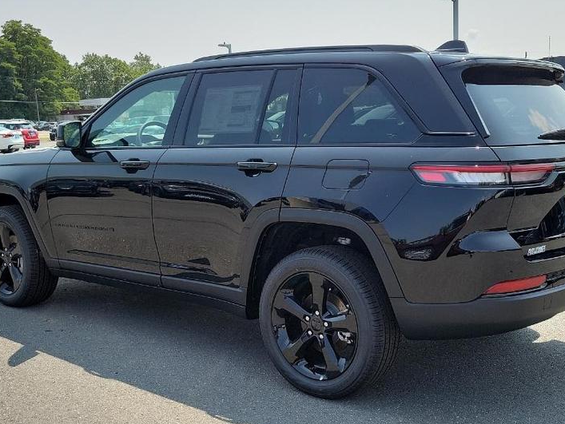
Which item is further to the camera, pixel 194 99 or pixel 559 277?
pixel 194 99

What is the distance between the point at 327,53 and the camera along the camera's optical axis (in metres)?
4.01

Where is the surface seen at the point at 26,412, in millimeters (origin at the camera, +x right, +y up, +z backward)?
(-1312, -1029, -3662)

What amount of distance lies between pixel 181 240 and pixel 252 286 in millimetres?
569

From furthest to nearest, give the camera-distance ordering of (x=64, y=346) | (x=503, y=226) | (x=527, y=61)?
(x=64, y=346) > (x=527, y=61) > (x=503, y=226)

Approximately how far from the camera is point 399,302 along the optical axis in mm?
3448

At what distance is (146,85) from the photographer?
15.9 ft

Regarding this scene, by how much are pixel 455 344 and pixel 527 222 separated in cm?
147

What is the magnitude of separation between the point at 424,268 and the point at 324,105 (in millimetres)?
1097

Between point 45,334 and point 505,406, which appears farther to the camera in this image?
point 45,334

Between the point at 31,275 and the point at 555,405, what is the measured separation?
151 inches

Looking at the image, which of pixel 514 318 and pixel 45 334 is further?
pixel 45 334

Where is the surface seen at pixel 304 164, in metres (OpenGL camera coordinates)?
(0.11, 0.25, -3.77)

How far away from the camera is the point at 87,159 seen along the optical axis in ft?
16.5

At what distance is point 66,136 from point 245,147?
5.56ft

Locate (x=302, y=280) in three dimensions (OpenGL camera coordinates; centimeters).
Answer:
(11, -37, -384)

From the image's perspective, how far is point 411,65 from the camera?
3.58 meters

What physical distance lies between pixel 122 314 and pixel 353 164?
270cm

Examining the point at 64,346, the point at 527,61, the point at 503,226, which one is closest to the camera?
the point at 503,226

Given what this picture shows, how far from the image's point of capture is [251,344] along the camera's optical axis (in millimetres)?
4718

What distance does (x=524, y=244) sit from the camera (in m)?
3.31

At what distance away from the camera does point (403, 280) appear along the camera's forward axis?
3.41m

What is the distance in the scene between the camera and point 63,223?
518cm
